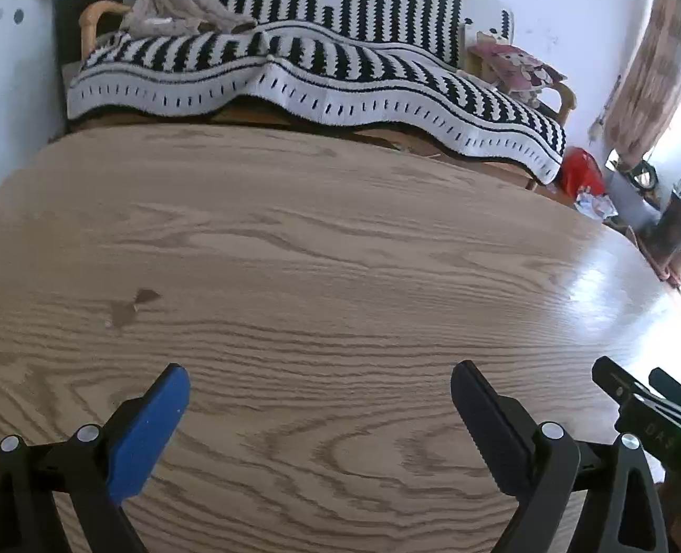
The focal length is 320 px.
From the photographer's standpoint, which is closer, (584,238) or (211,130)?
(211,130)

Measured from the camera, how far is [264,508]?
0.130m

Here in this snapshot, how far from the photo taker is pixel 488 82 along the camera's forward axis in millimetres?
1033

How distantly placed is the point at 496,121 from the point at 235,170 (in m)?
0.870

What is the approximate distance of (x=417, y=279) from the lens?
0.262 meters

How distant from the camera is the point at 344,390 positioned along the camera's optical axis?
0.610 ft

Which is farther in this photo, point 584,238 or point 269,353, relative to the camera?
point 584,238

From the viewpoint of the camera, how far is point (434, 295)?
0.836 feet

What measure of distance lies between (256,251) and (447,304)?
0.157 m

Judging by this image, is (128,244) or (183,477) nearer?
(183,477)

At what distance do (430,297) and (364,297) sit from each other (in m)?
0.057

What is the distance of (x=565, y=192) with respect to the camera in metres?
1.865

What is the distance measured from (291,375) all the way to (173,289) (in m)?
0.101

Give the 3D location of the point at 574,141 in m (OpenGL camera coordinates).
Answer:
(1.684, 0.945, -1.708)

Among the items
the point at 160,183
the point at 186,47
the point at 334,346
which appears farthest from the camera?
the point at 186,47

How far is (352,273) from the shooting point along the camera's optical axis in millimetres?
250

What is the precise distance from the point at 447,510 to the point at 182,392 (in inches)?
6.28

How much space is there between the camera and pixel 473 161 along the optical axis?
92.5 cm

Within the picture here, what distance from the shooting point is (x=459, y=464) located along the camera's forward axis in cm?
16.5

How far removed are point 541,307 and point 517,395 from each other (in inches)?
4.53

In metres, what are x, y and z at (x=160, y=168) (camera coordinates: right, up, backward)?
(-0.187, 0.115, -0.290)

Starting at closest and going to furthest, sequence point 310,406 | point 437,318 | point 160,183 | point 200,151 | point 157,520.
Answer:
point 157,520 → point 310,406 → point 437,318 → point 160,183 → point 200,151

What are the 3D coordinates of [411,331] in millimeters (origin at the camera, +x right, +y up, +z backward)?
(51, -39, -226)
